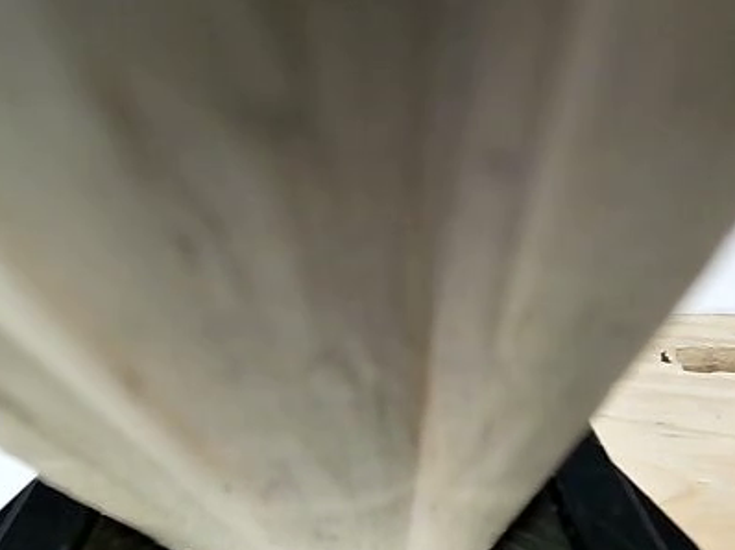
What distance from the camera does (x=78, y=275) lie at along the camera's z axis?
0.119 feet

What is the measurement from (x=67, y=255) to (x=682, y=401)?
22.9 cm

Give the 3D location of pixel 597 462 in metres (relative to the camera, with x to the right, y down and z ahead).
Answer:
(0.027, 0.022, 0.065)

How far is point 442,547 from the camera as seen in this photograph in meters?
0.063

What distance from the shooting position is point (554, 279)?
1.49 inches

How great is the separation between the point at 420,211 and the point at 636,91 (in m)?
0.013

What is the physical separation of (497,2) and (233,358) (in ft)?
0.089

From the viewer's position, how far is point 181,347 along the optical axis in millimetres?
39

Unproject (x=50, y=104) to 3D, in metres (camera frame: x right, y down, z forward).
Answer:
(-0.018, -0.009, 0.032)

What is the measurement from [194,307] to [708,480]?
20.9 centimetres

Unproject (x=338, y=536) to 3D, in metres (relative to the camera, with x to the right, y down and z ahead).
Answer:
(-0.003, 0.029, 0.059)

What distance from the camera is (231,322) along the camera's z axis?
0.123 ft

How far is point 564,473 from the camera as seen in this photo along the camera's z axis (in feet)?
0.203

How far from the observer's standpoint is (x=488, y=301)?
0.124ft

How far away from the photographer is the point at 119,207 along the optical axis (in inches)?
1.33

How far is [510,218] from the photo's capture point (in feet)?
0.115

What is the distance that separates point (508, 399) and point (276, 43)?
3.0 cm
